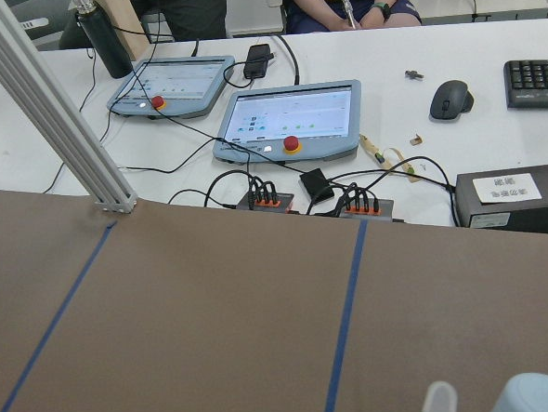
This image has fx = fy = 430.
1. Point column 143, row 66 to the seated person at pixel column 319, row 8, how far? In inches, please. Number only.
27.1
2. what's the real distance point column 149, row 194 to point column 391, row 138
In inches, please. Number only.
19.7
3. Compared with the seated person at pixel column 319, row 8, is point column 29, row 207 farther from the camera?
No
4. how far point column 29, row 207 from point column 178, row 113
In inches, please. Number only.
15.1
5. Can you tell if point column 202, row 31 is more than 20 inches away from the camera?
Yes
